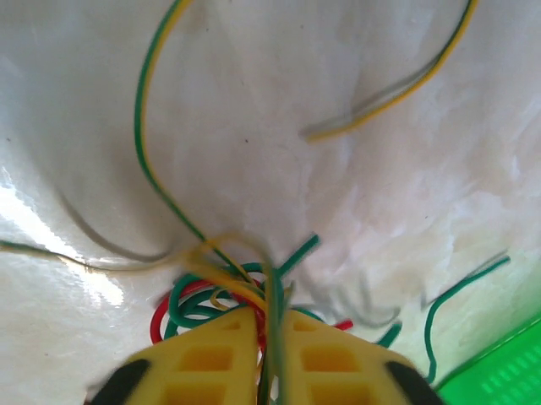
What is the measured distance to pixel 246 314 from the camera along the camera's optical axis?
0.086 meters

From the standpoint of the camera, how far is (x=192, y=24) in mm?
66

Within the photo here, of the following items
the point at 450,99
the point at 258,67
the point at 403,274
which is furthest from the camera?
the point at 403,274

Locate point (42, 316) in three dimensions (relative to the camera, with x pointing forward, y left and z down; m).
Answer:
(0.090, 0.061, 0.030)

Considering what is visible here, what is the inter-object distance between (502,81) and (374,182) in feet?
0.170

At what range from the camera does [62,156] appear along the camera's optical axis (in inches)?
2.76

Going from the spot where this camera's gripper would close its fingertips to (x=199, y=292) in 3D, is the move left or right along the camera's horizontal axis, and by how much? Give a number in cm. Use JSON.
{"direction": "left", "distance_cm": 2.1}

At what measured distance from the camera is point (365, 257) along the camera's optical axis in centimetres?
12.9

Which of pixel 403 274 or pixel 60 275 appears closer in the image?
pixel 60 275

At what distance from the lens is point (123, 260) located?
0.293 feet

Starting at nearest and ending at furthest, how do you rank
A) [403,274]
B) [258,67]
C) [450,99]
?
1. [258,67]
2. [450,99]
3. [403,274]

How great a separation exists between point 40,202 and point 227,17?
2.26 inches

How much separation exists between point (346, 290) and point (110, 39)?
11.7 cm

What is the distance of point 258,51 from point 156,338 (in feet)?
0.299

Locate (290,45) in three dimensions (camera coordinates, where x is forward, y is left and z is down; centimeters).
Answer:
(7.5, -0.6, -3.7)

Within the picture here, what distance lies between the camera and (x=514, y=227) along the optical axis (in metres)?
0.160

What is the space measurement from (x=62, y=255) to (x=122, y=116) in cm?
3.9

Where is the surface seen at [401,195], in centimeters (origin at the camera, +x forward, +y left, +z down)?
(11.7, -4.8, -0.4)

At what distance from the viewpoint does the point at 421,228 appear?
5.19 inches

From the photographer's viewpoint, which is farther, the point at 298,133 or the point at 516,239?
the point at 516,239

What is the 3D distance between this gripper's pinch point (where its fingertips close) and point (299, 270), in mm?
29

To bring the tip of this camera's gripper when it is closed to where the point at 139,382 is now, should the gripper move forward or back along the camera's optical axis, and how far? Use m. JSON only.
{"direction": "back", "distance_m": 0.037}

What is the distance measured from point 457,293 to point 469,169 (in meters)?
0.085

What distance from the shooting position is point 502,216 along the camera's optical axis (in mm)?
151

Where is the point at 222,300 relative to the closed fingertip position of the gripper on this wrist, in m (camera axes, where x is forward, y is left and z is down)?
(0.016, 0.015, -0.003)

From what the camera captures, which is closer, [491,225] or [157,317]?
[157,317]

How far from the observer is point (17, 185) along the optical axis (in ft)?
0.229
